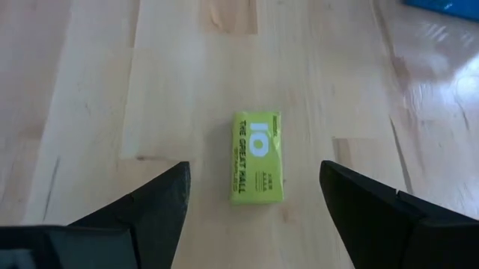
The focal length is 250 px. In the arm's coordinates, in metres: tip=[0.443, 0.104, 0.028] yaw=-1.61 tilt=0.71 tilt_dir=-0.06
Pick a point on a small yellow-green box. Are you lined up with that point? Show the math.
Small yellow-green box: pixel (257, 156)
Spot straight below the gripper: (257, 183)
Gap right in the image: about -0.001 m
Gap up in the image: about 0.014 m
Image right, in the arm's axes = (cos(yaw), sin(yaw)) = (cos(-1.61), sin(-1.61)) = (-0.039, -0.999)
Image up, in the arm's axes = (-sin(yaw), cos(yaw)) = (0.999, -0.039)
Move = gap right * image right + gap up * image up = -0.001 * (-0.039, -0.999) + 0.014 * (0.999, -0.039) = (0.014, 0.000) m
Goal = tip + move = (0.443, 0.104) + (0.014, 0.000) = (0.457, 0.104) m
Distance to move = sqrt(0.014^2 + 0.000^2) = 0.014 m
Lined up (within 0.02 m)? 0.014 < 0.02, so yes
